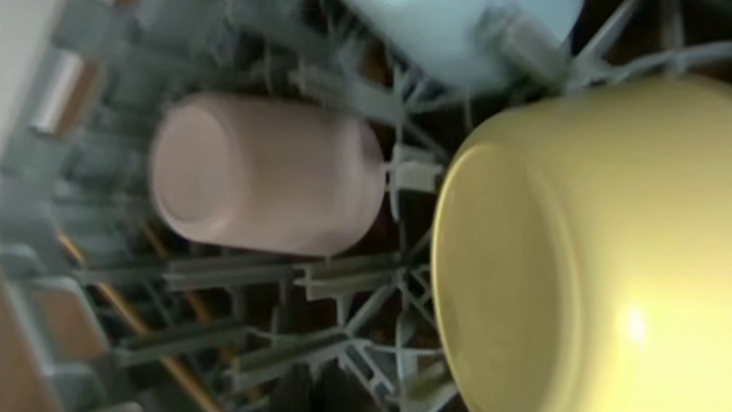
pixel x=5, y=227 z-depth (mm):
321
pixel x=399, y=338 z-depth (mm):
248
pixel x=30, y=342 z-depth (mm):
282
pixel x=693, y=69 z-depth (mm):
201
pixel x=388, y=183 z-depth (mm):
254
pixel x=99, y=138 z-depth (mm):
342
